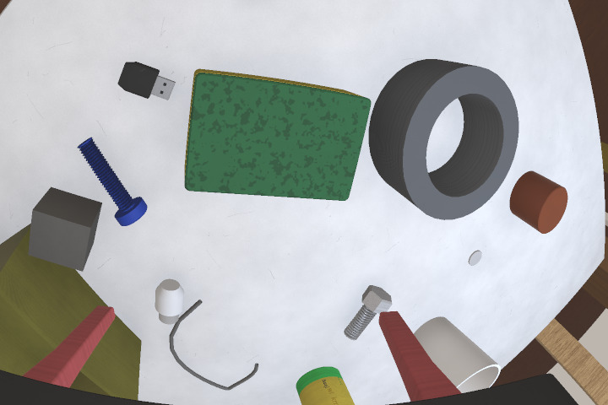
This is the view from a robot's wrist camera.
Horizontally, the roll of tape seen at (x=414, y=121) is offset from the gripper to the right.
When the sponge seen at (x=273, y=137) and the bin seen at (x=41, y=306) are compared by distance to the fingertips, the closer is the sponge.
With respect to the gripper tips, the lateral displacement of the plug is 6.7 cm to the left.
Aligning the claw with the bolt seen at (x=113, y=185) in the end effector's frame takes 9.2 cm to the left and 2.0 cm up.
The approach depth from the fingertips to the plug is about 12.7 cm.
